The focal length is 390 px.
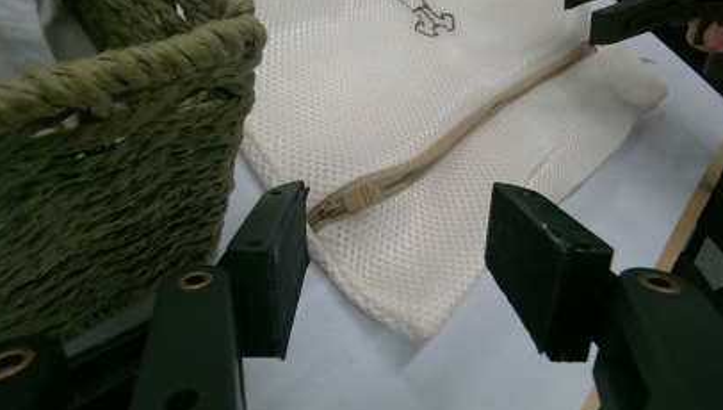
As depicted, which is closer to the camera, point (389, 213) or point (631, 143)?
point (389, 213)

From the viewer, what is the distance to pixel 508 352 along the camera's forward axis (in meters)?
0.202

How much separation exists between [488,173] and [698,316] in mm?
193

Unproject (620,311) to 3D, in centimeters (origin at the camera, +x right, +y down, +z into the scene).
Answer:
(4.5, 1.9, 6.7)

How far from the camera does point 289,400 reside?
0.156m

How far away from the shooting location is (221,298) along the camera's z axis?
67 mm

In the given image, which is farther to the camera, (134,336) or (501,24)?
(501,24)

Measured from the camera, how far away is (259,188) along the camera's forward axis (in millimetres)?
193

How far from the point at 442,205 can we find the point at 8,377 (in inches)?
7.88

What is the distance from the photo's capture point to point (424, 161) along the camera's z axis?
0.776ft

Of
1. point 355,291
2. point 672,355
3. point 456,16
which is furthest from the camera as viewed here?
point 456,16

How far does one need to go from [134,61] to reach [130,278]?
0.097 meters

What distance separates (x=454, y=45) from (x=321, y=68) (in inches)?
4.65

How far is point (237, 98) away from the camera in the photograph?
0.286 feet

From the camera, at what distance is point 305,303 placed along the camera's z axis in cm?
17.6

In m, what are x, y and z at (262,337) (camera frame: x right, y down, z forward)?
(-0.020, 0.027, 0.078)

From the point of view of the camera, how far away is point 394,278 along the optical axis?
194 mm

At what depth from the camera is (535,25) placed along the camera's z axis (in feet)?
1.108

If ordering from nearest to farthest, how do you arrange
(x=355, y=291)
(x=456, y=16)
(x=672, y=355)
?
(x=672, y=355), (x=355, y=291), (x=456, y=16)

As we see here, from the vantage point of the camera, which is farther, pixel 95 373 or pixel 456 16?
pixel 456 16

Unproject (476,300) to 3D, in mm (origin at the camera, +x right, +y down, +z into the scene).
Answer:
(62, 51, 208)

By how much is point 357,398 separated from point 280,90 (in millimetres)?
166

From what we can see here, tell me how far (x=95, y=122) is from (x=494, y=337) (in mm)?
198
